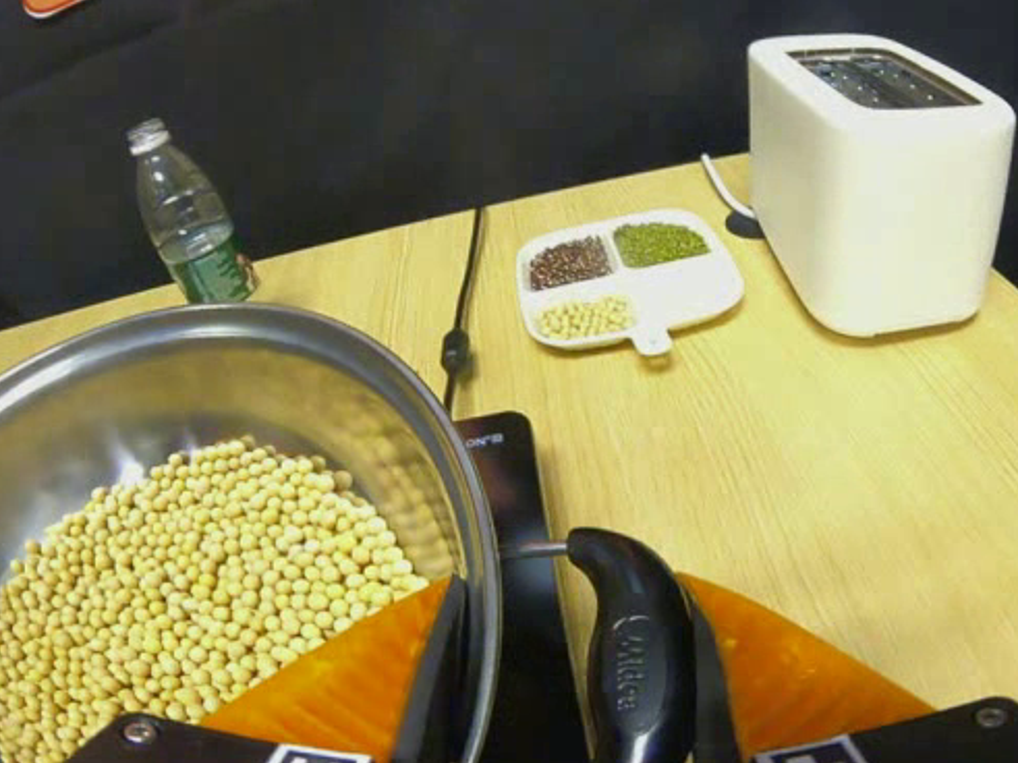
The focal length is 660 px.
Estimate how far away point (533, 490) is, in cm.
28.8
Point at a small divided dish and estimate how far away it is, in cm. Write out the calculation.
Pixel: (664, 295)
Endpoints: (521, 312), (736, 264)
Size in the image = sqrt((736 - 521)**2 + (312 - 264)**2) = 220 px
Actual size ~ 16.2 cm
Distance from the camera = focal length * actual size / size in the image = 660 * 16.2 / 220 = 48.6 cm
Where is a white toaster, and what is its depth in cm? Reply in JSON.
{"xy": [875, 129], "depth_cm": 29.8}
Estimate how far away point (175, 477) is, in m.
0.233
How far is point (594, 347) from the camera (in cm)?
44.3
